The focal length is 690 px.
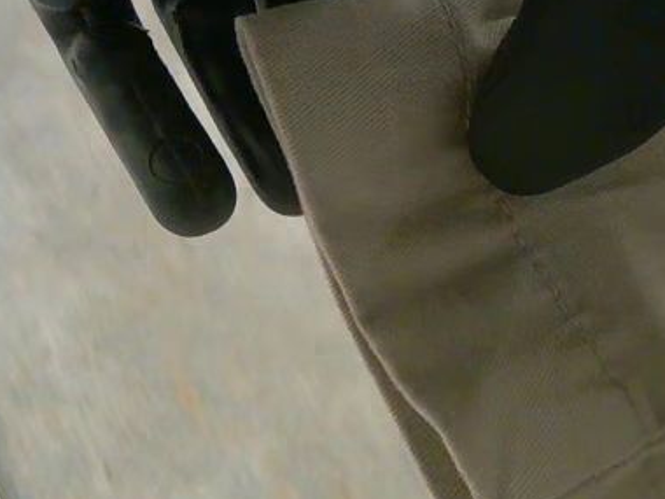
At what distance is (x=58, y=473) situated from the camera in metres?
0.762

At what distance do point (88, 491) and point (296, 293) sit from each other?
0.304m

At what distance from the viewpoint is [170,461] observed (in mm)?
759

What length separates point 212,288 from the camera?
2.628 ft

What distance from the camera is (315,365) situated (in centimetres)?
77.6

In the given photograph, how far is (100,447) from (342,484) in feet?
0.869

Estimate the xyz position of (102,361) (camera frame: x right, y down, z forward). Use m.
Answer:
(-0.256, 0.124, 0.787)

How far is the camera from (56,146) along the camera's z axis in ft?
2.783

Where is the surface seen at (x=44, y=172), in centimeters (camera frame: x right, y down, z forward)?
(-34.5, -9.4, 84.2)

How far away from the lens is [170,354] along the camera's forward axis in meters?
0.785

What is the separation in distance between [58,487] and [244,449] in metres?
0.201

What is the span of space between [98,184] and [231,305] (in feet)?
0.724

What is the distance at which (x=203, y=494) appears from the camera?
749mm

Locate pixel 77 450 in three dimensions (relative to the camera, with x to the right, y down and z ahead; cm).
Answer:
(-27.4, 21.7, 76.7)

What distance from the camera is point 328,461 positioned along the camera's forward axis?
2.464 feet

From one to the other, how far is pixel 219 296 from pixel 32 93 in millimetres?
354

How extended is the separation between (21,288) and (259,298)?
0.902 ft

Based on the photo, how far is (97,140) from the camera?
84.8cm
